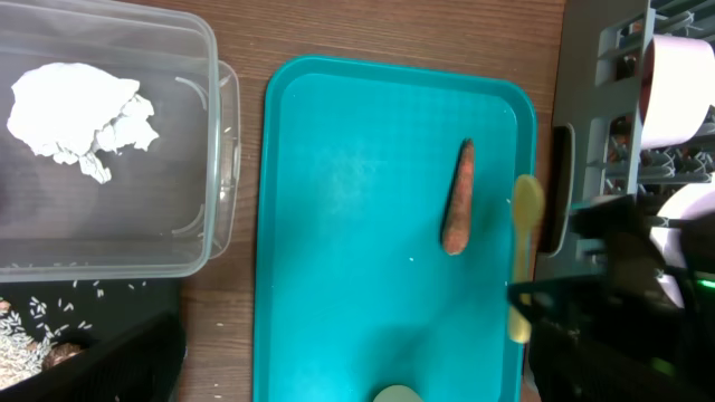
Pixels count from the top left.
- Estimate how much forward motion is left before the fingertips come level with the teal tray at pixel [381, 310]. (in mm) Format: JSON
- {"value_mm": 231}
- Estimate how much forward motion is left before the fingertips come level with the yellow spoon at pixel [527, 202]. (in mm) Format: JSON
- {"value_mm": 300}
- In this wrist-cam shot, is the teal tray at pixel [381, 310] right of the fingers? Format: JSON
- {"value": true}
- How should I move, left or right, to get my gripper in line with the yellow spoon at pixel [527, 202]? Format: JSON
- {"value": "right"}
